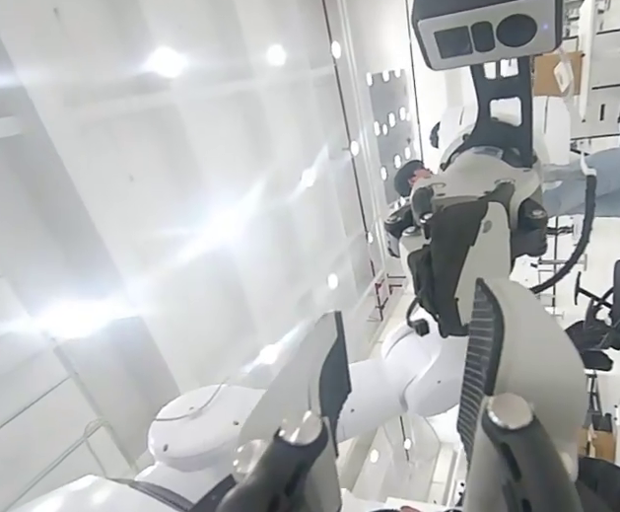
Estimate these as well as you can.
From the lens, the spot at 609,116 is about 306.6 centimeters away.
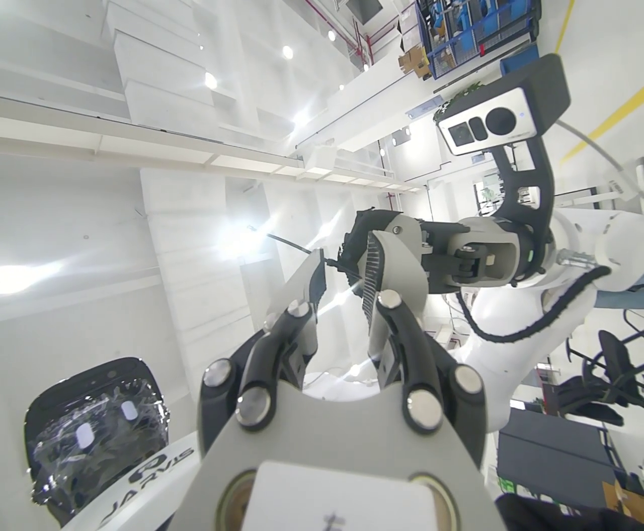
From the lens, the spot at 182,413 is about 376.4 centimeters away.
